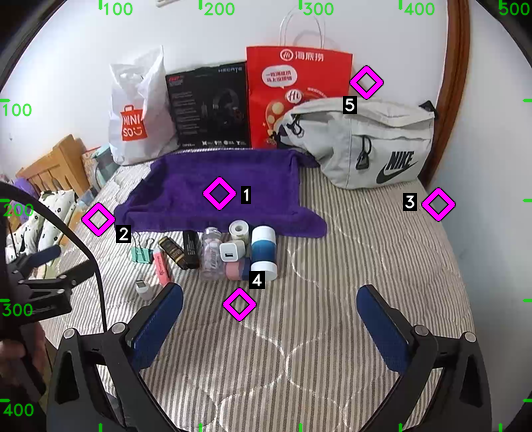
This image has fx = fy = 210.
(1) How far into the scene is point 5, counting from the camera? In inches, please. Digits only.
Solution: 16.2
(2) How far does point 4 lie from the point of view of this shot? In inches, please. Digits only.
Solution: 10.2
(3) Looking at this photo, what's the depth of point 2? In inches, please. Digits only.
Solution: 14.5
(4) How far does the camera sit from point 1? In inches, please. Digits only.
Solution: 15.6
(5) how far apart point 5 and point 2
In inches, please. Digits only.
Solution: 30.8
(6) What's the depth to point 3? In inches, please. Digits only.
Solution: 20.3
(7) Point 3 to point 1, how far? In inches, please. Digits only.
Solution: 26.8
